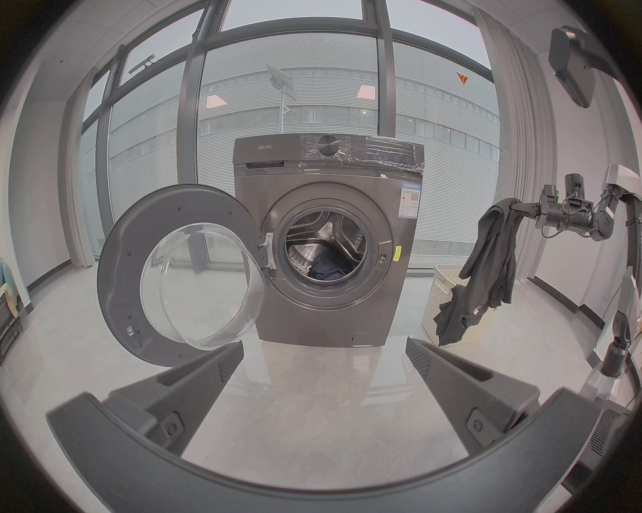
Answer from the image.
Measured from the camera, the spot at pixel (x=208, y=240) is 35.3 cm away.
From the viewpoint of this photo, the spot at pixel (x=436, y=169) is 109.7 cm away.
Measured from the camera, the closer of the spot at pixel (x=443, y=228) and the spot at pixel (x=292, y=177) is the spot at pixel (x=292, y=177).
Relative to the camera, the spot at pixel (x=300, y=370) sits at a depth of 63.4 cm.
